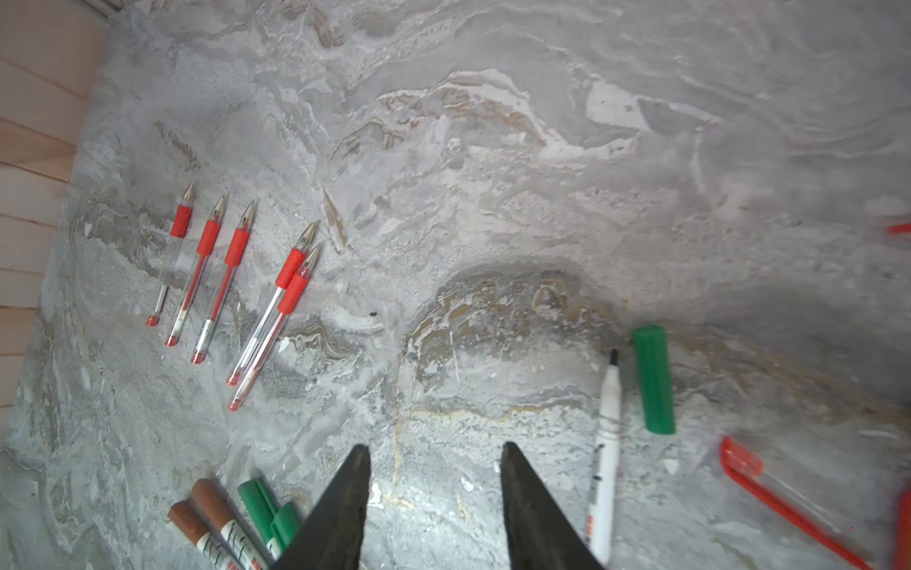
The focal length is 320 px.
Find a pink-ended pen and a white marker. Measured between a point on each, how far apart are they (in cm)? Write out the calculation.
Pink-ended pen: pixel (210, 234), depth ≈ 29.1 cm
White marker: pixel (599, 525), depth ≈ 14.5 cm
Difference across the image ≈ 31.7 cm
Depth difference = 29.1 - 14.5 = 14.6 cm
Total distance = sqrt(difference across the image^2 + depth difference^2) = sqrt(31.7^2 + 14.6^2) = 34.9 cm
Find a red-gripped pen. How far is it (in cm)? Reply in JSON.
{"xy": [181, 218], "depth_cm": 31.4}
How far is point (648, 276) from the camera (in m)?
0.151
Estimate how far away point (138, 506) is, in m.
0.287
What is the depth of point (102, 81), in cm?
47.1
